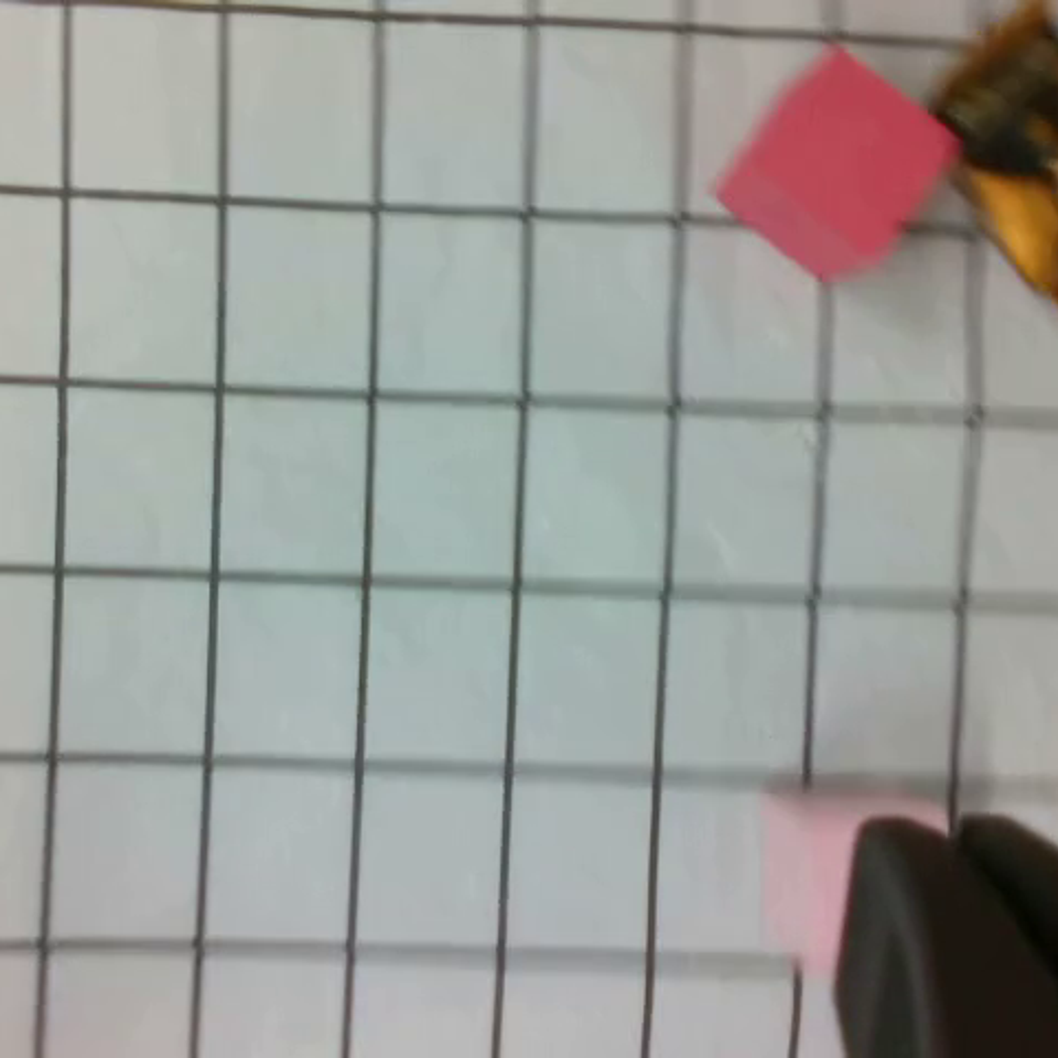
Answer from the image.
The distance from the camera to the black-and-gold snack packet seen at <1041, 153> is 34 centimeters.
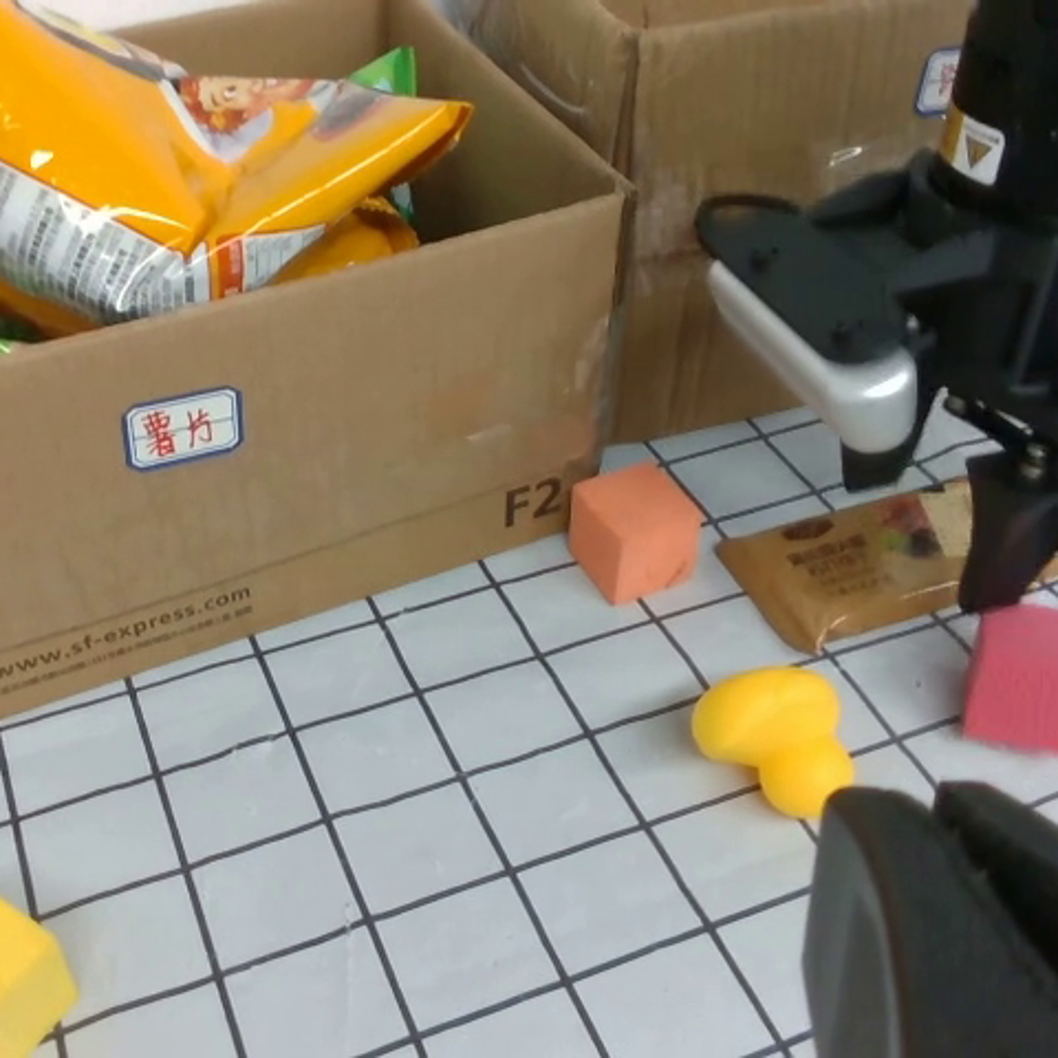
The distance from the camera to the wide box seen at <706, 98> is 47 centimeters.
